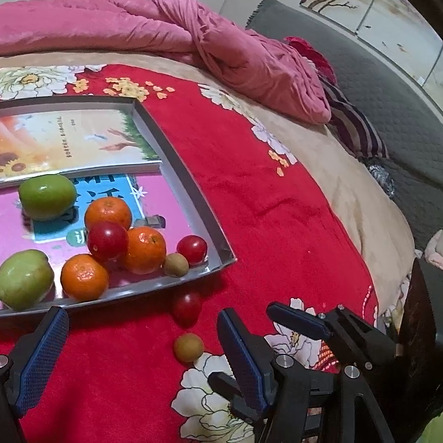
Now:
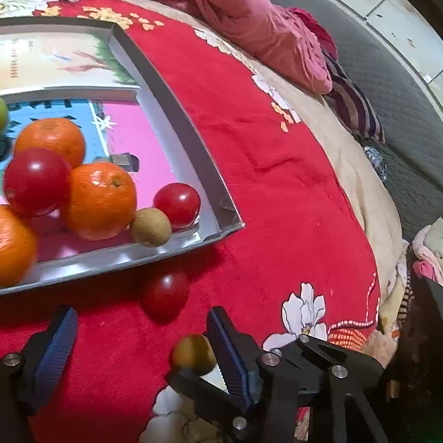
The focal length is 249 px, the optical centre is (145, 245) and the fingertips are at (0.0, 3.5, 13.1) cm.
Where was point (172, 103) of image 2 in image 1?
[186, 174]
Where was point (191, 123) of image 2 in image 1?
[200, 190]
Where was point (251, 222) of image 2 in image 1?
[248, 256]
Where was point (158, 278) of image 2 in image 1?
[181, 296]
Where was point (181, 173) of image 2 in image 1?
[195, 225]
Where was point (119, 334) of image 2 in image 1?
[157, 334]
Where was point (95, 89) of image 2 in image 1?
[130, 166]
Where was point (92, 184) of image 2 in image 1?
[140, 241]
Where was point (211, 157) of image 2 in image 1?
[214, 215]
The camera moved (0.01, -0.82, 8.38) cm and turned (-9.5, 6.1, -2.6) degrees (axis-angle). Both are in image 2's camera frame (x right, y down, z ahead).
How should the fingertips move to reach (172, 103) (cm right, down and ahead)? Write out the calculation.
Match in image 1: (186, 174)
Lens distortion: too large to triangulate
Estimated depth ≈ 18.4 cm
Right of the camera ≈ 2.3 cm
Down from the camera ≈ -11.9 cm
From the fingertips = (right, down, depth) − fingertips = (2.3, -11.9, 18.4) − (0.0, 3.5, 13.1) = (2.3, -15.4, 5.3) cm
Between the fingers? no
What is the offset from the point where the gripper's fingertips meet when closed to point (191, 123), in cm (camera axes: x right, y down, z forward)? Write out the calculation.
Match in image 1: (200, 190)
Lens distortion: too large to triangulate
Estimated depth ≈ 17.3 cm
Right of the camera ≈ 3.6 cm
Down from the camera ≈ -9.4 cm
From the fingertips = (right, down, depth) − fingertips = (3.6, -9.4, 17.3) − (0.0, 3.5, 13.1) = (3.6, -12.9, 4.2) cm
Between the fingers? no
